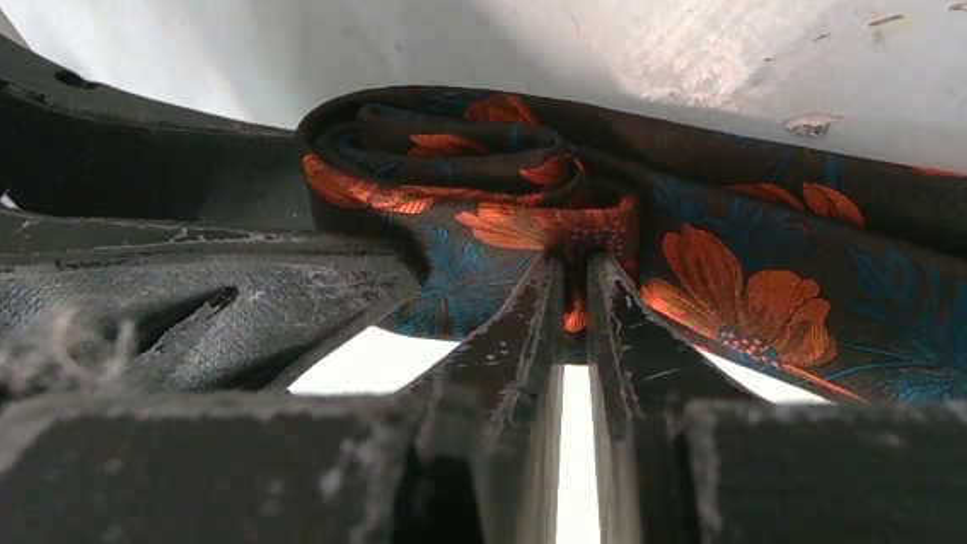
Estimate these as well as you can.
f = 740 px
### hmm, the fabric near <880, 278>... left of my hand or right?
right

